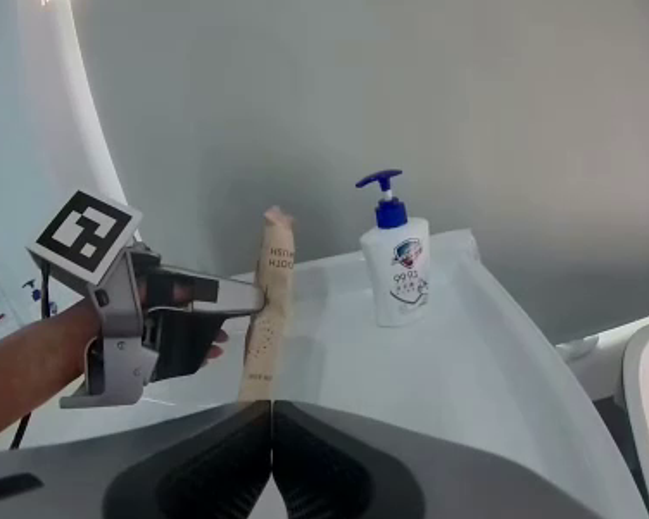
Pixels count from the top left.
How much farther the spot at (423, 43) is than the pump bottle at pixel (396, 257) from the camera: 120 mm.
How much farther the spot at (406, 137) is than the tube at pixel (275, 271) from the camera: 211 mm.
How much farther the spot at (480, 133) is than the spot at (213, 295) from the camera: 245 mm.
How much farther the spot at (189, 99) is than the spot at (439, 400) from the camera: 277 mm.
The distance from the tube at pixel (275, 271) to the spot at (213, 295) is 70 mm.
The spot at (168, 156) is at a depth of 522 mm.
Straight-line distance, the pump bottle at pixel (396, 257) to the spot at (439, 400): 140 mm.
